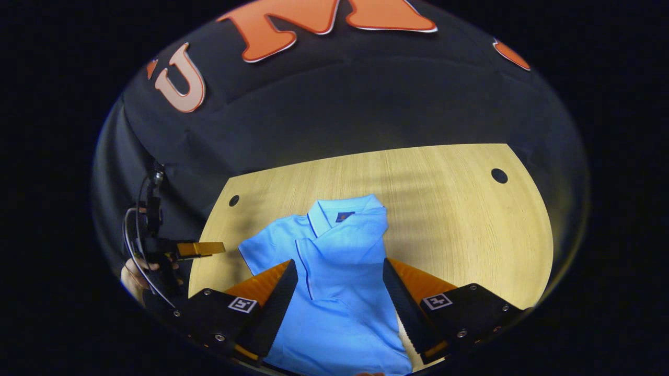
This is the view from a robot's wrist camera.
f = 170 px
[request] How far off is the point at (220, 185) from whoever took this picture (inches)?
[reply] 25.5
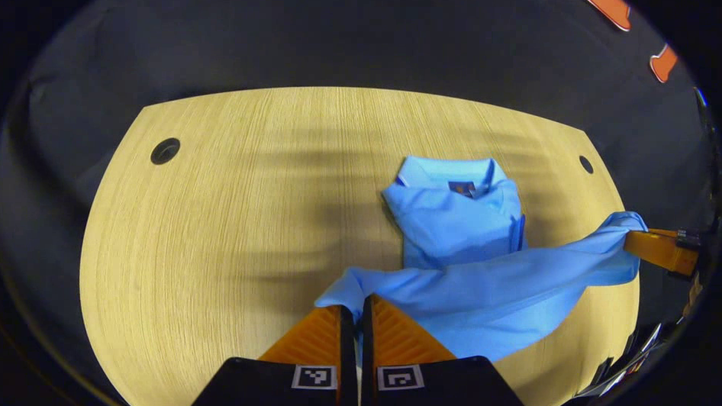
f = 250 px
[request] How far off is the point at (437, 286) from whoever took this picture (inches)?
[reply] 6.9
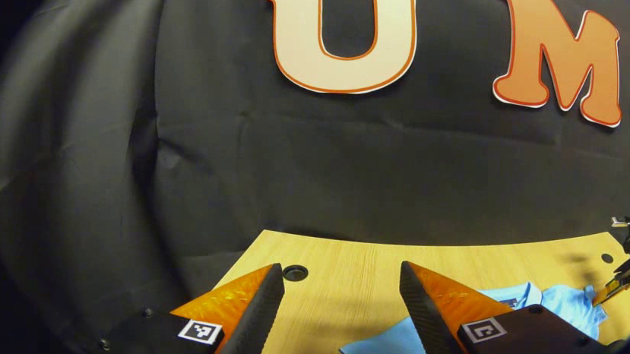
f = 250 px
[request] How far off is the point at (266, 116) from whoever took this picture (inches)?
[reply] 19.9
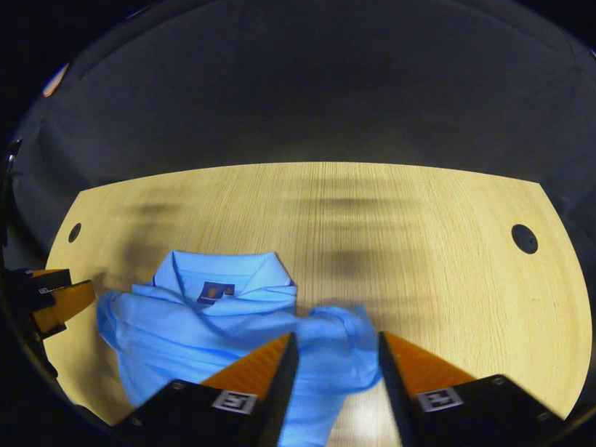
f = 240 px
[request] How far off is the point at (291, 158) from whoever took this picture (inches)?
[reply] 13.9
